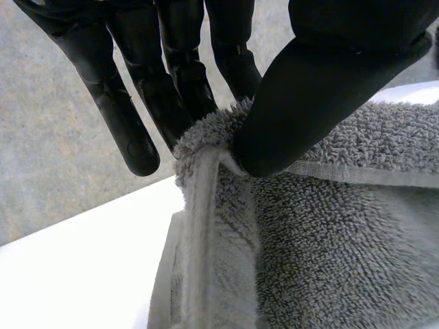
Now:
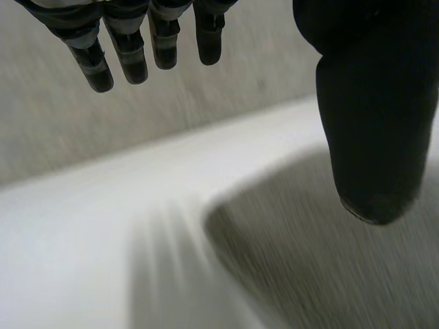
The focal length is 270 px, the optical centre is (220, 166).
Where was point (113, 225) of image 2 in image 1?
[163, 248]
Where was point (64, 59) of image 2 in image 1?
[93, 100]
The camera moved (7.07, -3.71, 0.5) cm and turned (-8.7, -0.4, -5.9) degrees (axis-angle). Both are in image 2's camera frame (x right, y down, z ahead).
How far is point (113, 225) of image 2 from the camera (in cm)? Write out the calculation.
Same point in image 1: (163, 248)
Lens distortion: small
Corrected for the turn = (163, 248) rotated by (8.7, 0.4, 5.9) degrees = (161, 199)
Disparity in x = 161 - 113 = 48 px
Pixels from centre = 161 - 220 = -59 px
Depth = (focal length · move right - pixels from centre · move ahead) / disparity = (270 · 7.07 - (-59) · 0.5) / 48 = (1908.9 - (-29.5)) / 48 = 1938.4 / 48 = 40.4 cm
